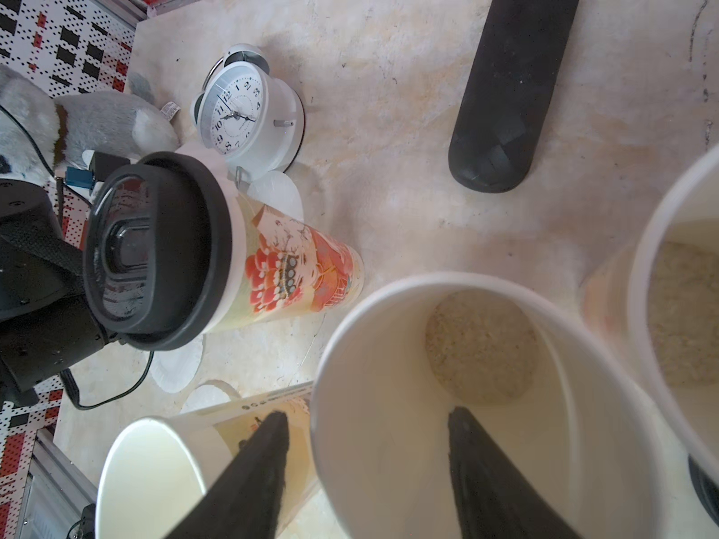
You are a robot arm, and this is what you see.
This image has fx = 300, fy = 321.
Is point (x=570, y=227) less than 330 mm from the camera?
yes
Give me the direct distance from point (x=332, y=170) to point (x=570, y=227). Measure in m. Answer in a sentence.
The distance separating point (x=332, y=170) and point (x=570, y=227) is roughly 0.220 m.
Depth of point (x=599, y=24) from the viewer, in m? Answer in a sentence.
The camera is separated from point (x=599, y=24) by 0.221 m.
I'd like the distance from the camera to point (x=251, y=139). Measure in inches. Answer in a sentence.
Relative to the camera, point (x=251, y=139) sits at a depth of 12.0 in.
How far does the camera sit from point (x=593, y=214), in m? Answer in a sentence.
Relative to the camera, point (x=593, y=214) sits at a depth of 0.213 m.
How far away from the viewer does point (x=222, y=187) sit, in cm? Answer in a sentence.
The depth of point (x=222, y=187) is 14.3 cm.
